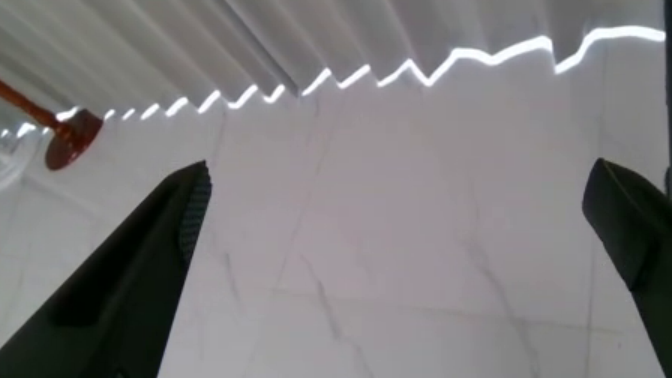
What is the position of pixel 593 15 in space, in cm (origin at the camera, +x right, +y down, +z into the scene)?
(65.6, -44.2, 121.2)

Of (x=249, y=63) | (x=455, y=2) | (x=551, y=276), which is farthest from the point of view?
(x=249, y=63)

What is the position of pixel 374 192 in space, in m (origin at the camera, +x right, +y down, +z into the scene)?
(0.107, 0.011, 1.363)

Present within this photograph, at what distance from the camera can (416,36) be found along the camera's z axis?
1402 mm

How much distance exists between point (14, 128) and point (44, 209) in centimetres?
64.8

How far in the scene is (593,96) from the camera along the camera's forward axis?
1.18 meters

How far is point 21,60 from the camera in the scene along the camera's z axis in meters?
1.97

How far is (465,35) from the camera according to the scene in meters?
1.38

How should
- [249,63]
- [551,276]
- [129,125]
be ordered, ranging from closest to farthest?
[551,276] → [249,63] → [129,125]

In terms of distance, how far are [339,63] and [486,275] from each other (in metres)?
0.83

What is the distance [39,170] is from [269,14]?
1.55 metres

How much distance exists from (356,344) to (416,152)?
54.1 cm

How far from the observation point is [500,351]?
1.00m

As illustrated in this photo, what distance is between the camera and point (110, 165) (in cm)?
206.5

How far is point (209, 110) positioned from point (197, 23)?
456 millimetres

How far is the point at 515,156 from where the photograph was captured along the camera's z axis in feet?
3.94

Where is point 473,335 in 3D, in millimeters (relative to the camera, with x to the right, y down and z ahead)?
(297, 317, 1045)

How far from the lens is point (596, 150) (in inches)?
43.16

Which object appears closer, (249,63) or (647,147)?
(647,147)

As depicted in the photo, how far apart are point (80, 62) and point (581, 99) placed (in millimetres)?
1757

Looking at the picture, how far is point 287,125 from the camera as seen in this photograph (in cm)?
168.2

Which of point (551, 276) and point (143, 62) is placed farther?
point (143, 62)
